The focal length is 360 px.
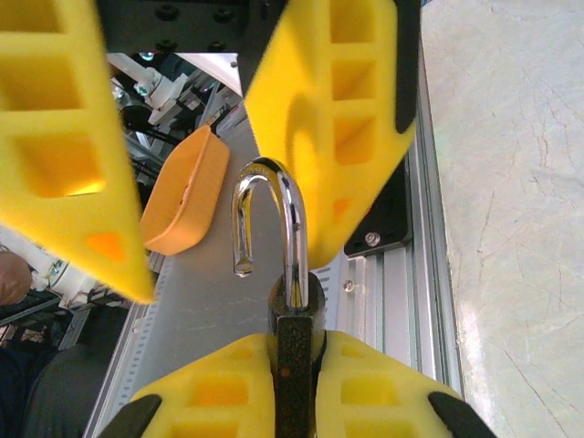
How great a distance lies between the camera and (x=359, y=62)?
7.4 centimetres

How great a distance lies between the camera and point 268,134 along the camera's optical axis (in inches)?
3.98

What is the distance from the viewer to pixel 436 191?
32.5 cm

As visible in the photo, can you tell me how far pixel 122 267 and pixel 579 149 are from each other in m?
0.313

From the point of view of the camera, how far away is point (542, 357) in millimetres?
213

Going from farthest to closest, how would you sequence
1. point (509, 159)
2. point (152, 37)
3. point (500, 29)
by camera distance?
point (500, 29)
point (509, 159)
point (152, 37)

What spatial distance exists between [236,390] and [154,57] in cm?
133.1

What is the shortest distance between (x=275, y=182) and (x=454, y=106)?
347 mm

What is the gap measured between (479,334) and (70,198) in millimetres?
262

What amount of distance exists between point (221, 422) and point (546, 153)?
1.019ft

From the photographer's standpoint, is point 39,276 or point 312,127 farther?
point 39,276

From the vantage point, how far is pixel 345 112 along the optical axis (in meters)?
0.074

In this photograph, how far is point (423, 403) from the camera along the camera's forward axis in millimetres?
60

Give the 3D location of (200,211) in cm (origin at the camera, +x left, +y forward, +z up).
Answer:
(14.3, 58.8, 1.5)

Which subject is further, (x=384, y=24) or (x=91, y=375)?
(x=91, y=375)

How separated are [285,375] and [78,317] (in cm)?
336.5

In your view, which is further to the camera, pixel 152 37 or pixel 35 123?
pixel 152 37

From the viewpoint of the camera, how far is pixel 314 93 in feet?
0.239

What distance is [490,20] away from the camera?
38.3cm

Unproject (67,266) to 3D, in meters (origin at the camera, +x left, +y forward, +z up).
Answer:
(0.514, 0.832, -0.109)

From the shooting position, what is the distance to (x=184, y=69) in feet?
4.071

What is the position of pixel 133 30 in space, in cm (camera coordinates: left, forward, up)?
(4.5, 10.3, 5.5)

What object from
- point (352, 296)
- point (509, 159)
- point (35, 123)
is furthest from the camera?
point (352, 296)
